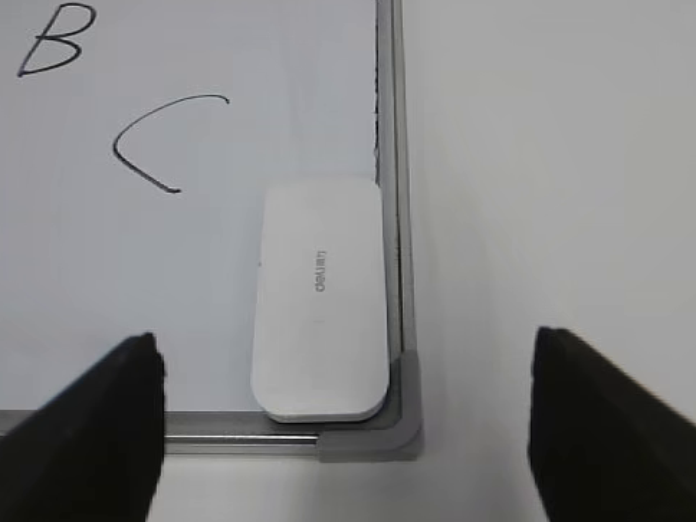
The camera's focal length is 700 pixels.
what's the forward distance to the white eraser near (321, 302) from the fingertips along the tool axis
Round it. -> Around 8 in forward.
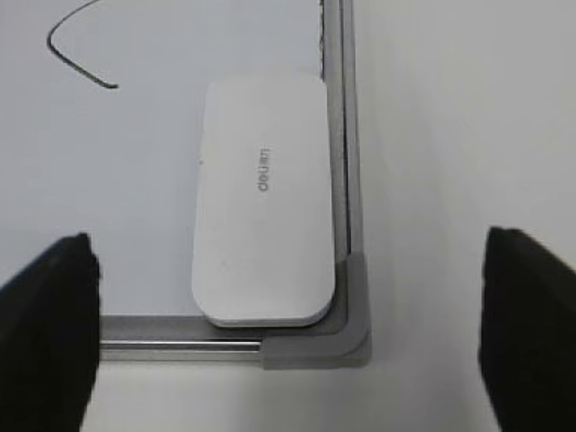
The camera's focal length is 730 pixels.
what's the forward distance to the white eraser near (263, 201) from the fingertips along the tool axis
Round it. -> Around 8 in forward.
